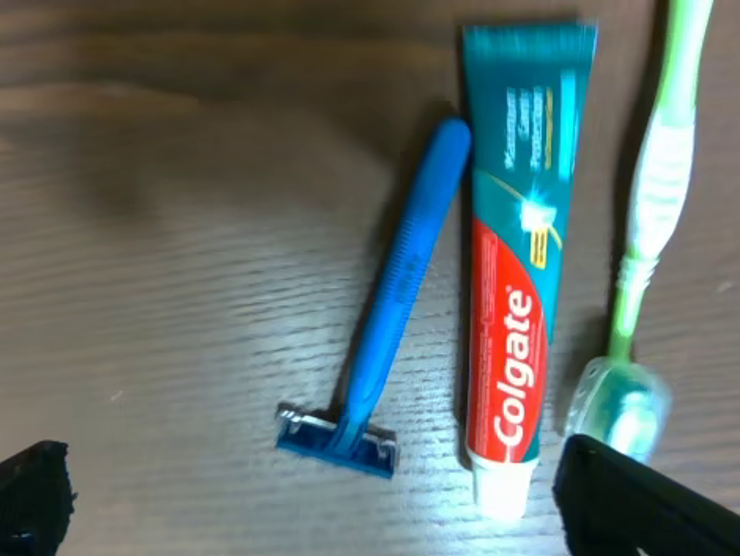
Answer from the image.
**Which way should you move, and how far in each direction, so you point directly at the toothpaste tube, in centimetres?**
6.0 centimeters to the right and 6.6 centimeters up, then it's aligned.

**Quick one: is the green toothbrush leftward of the tool tip?**
no

**what's the side-to-side gap from the fingers to the blue ridged handle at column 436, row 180
I need it in centimetres.**
Probably 3.8 centimeters to the right.

**How far must you still advance to be level with the green toothbrush, in centimetres?**
About 4.6 centimeters along the axis.

**If the gripper moves 10 centimeters in the direction it points, is it still short of the blue ridged handle, or not?**
no

**Given the gripper's current pointing direction, how far ahead of the fingertips is the toothpaste tube, in centimetres?**
7.6 centimeters more.

